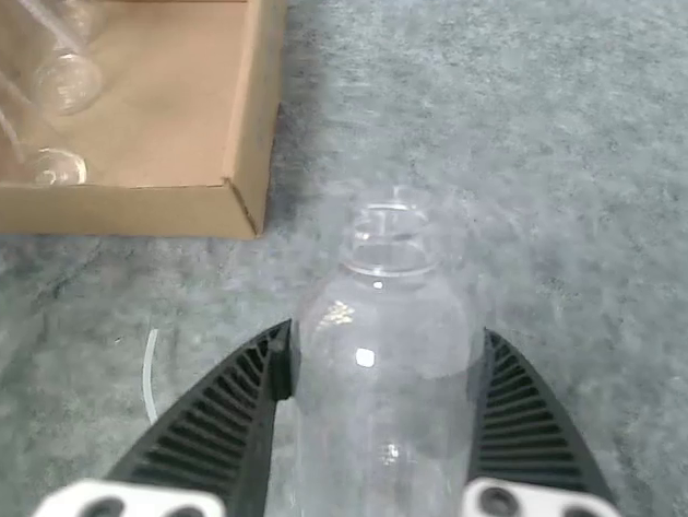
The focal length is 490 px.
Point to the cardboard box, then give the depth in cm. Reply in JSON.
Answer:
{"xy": [253, 118], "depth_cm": 21.9}

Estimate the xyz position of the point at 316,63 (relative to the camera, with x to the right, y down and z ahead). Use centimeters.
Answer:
(-1.6, -11.3, 28.9)

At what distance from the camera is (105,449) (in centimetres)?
21.2

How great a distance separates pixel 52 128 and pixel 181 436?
0.819 ft

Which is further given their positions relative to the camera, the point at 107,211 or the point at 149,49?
the point at 149,49

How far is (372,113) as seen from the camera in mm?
273

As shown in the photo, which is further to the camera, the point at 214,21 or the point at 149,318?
the point at 214,21

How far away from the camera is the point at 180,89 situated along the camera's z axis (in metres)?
0.29

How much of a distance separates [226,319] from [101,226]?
0.07 m

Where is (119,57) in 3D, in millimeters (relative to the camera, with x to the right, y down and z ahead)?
(-133, -119, 298)

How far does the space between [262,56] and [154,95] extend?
0.280ft

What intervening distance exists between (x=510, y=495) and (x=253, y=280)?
0.593 feet

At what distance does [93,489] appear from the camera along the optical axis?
0.07 metres

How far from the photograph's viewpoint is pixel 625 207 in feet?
0.80

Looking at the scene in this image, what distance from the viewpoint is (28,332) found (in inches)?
9.14

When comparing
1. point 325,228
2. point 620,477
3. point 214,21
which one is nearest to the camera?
point 620,477

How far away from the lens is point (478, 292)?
9.12 inches

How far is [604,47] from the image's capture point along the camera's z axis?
283 mm

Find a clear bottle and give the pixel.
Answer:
(384, 359)
